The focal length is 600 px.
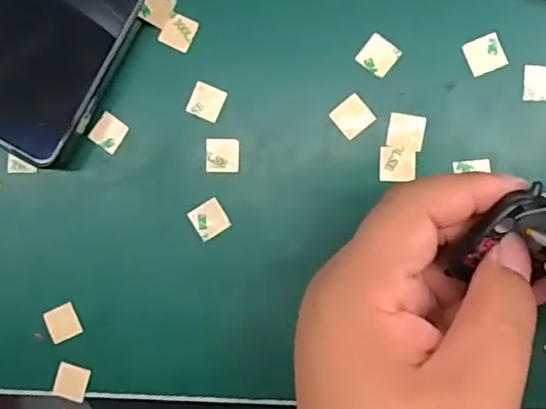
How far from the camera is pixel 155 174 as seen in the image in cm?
28.2

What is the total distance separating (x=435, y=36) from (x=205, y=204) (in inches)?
5.03

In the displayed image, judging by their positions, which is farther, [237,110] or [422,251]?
[237,110]

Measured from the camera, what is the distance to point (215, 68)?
10.84 inches

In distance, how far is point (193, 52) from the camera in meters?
0.277

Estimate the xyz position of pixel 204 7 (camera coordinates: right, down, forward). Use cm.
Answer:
(-3.3, -9.3, 27.4)

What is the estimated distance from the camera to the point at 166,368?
286mm

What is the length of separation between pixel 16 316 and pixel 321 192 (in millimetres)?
157

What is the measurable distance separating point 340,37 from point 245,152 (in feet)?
0.223

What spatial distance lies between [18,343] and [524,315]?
0.222m

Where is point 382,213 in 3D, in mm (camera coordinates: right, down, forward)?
(38, 3, 210)

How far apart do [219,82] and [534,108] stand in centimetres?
13.9

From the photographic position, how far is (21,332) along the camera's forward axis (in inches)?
11.43

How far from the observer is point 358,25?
0.871 feet

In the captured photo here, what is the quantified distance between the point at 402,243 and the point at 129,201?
0.457ft

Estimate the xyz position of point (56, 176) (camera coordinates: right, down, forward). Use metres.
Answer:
(-0.104, -0.014, 0.286)

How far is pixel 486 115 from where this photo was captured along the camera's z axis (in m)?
0.259

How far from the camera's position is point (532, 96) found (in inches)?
10.09

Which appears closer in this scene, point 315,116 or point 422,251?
point 422,251

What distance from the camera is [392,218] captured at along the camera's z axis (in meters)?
0.207

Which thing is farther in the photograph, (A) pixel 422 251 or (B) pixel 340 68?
(B) pixel 340 68
